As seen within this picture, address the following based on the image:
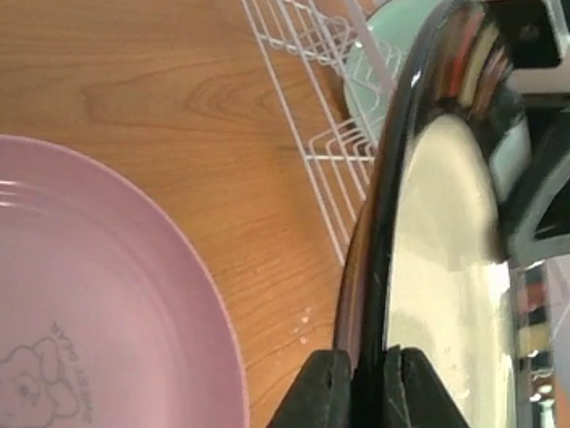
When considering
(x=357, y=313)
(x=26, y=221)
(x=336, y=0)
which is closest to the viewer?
(x=357, y=313)

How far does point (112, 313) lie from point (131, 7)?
0.22m

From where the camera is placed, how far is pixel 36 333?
0.903ft

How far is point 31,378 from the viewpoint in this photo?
266 mm

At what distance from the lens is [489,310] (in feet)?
0.79

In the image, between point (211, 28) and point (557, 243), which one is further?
point (211, 28)

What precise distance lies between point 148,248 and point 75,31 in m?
0.14

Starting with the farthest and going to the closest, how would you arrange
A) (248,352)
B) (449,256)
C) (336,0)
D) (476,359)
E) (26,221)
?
(336,0), (248,352), (26,221), (476,359), (449,256)

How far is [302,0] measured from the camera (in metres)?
0.70

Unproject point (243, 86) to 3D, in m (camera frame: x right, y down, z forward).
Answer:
(-0.033, -0.103, 0.512)

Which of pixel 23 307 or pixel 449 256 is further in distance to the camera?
pixel 23 307

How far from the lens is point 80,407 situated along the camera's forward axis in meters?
0.28

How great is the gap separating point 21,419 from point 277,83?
0.36 meters

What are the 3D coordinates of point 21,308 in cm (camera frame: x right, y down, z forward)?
(-10.6, 3.8, 27.4)

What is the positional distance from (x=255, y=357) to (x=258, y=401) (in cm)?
2.6

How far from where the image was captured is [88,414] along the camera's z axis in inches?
11.05

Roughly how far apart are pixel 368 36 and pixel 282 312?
20.4 cm

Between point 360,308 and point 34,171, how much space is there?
0.23m

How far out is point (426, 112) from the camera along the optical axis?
17.1 cm

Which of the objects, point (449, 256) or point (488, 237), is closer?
point (449, 256)

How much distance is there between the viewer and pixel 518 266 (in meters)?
0.25

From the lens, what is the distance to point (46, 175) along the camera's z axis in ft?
0.95

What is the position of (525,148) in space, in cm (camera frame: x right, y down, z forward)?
(10.0, -2.7, 25.5)
